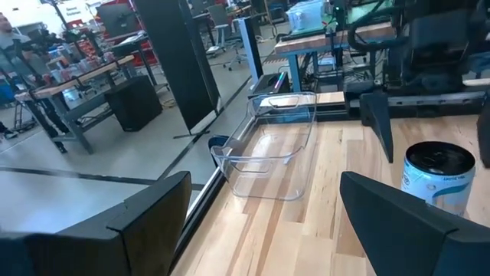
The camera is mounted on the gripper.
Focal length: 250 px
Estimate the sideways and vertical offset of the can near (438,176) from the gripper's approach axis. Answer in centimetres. 16.6 right, 5.3 down
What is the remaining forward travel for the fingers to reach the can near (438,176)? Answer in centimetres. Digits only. 10.5
